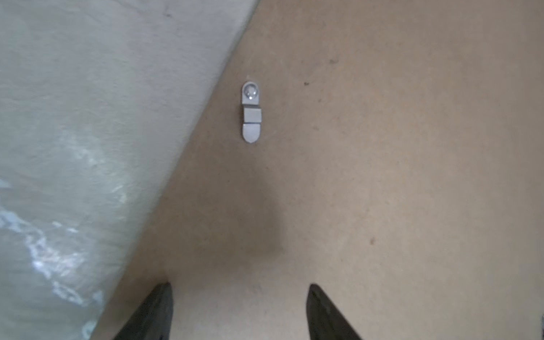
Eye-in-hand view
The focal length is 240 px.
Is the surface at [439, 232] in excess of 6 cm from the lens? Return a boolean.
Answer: true
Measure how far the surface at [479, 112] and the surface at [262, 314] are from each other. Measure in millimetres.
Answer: 163
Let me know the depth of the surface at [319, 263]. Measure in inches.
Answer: 4.9
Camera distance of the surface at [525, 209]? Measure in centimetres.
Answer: 19.0
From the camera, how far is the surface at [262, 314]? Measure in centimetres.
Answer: 11.4
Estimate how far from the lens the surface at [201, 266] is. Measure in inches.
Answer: 3.9
